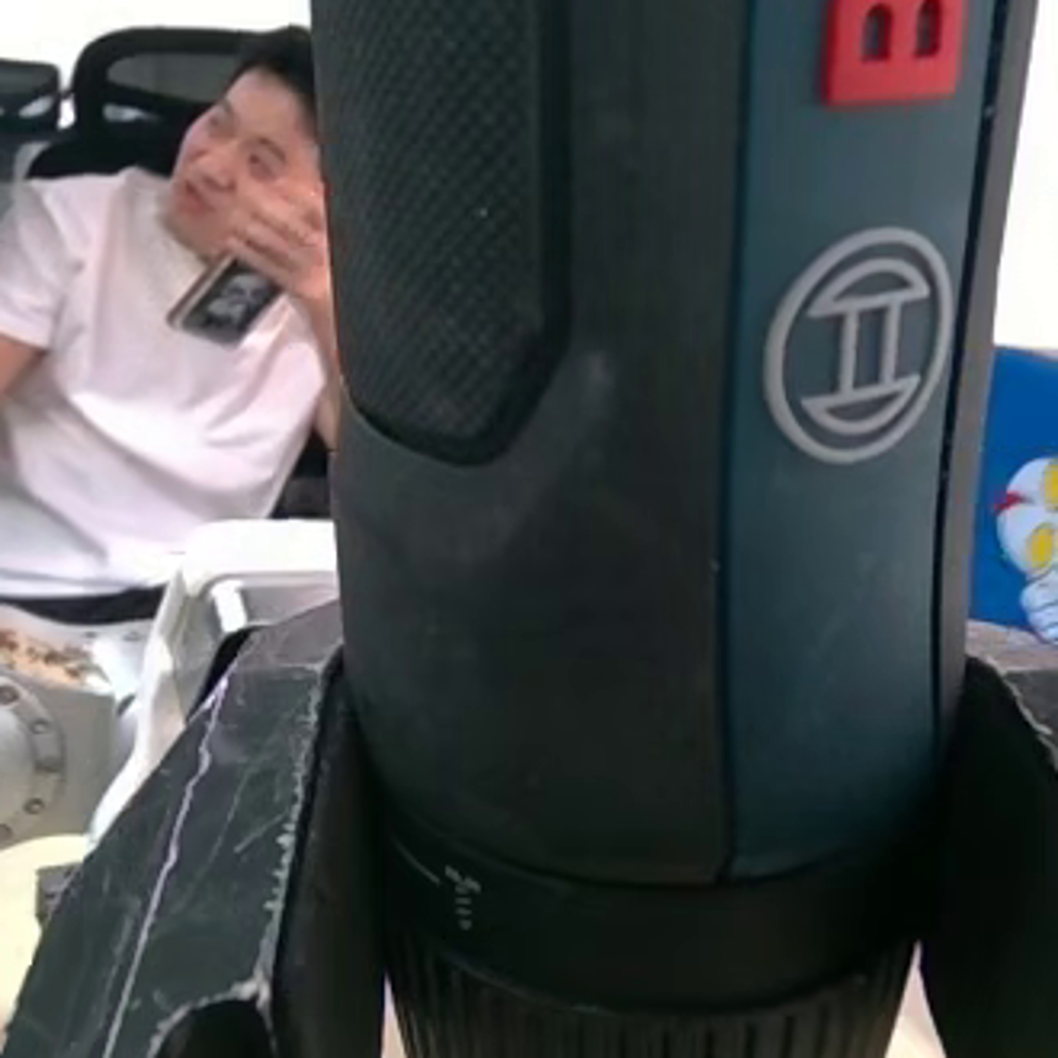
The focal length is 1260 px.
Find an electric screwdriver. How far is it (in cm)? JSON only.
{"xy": [668, 4], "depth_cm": 5.4}
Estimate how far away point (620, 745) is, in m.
0.064
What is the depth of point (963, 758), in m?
0.076
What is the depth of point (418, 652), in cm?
6.7
